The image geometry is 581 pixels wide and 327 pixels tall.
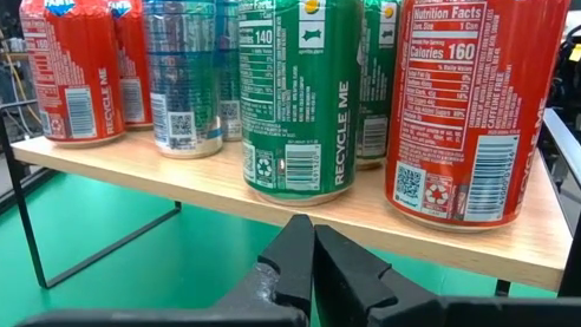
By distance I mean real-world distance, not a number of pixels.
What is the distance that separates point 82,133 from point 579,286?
33.2 centimetres

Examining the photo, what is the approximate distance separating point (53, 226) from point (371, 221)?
0.465 m

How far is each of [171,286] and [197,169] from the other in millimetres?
173

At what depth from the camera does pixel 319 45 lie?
0.181 metres

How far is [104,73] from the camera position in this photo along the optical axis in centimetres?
30.8

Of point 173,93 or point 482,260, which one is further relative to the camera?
point 173,93

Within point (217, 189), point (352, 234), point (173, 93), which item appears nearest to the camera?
point (352, 234)

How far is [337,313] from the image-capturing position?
80 mm

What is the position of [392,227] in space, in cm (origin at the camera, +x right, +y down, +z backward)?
(5.1, 3.2, -19.5)

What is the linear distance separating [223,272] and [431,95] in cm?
31.4

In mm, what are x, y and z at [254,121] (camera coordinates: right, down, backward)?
(-19, -22, -202)

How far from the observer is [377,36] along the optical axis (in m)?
0.238

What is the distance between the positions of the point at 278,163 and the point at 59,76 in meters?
0.203

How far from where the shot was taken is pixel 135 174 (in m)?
0.263

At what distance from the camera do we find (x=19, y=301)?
35.4 centimetres

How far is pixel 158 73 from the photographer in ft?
0.896

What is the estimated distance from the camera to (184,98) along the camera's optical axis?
0.277m

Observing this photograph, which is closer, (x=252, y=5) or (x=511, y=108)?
(x=511, y=108)

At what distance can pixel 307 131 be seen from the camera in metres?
0.194

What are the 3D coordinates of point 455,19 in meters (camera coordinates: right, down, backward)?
(0.065, -0.057, -0.154)

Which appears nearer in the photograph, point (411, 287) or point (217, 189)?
point (411, 287)

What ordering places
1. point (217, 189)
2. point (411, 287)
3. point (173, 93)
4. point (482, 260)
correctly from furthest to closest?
1. point (173, 93)
2. point (217, 189)
3. point (482, 260)
4. point (411, 287)
